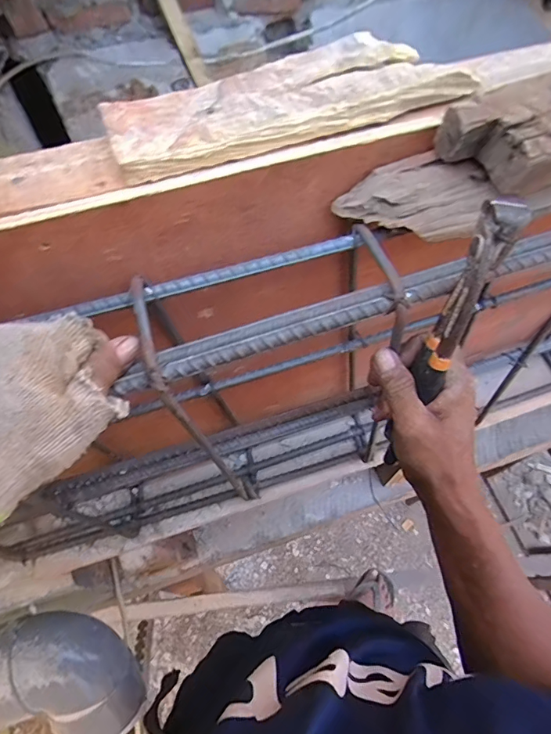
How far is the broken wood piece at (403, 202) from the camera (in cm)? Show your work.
Opposite edges: (338, 197), (472, 233)
Real size ≈ 9.7 cm
Size in the image = √((472 − 338)² + (233 − 197)²) = 139 px
Focal length ≈ 450 px
Distance = focal length × real size / size in the image = 450 × 9.7 / 139 = 31.4 cm
